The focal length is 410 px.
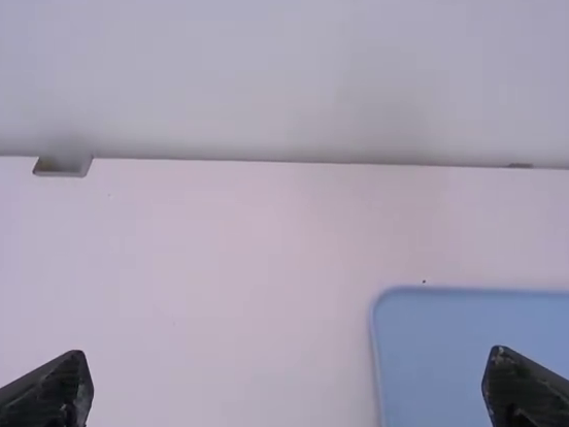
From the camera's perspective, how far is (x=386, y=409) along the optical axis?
332 mm

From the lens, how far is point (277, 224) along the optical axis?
446 millimetres

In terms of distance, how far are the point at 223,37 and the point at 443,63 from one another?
8.97 inches

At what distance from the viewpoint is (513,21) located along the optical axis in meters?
0.39

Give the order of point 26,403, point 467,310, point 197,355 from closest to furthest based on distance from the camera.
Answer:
point 26,403 < point 197,355 < point 467,310

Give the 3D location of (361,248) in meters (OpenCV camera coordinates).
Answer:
(0.082, 0.037, 0.432)

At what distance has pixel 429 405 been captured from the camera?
335 millimetres

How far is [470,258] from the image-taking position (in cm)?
42.8

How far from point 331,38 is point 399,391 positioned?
1.097ft

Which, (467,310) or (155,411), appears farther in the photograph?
(467,310)

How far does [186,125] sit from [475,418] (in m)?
0.42

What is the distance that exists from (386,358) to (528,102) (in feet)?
1.09

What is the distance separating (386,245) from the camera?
435 millimetres

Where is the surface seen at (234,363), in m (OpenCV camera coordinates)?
(-0.044, 0.133, 0.354)

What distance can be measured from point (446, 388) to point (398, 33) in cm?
33.3

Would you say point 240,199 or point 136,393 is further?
point 240,199

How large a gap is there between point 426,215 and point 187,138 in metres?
0.30

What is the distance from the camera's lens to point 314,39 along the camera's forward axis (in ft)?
1.32

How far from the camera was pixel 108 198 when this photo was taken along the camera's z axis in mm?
459

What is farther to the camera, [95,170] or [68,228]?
[95,170]

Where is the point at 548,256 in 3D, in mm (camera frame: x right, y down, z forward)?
(287, 47, 434)

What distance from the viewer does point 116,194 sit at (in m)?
0.46

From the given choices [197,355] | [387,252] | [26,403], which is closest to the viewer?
[26,403]
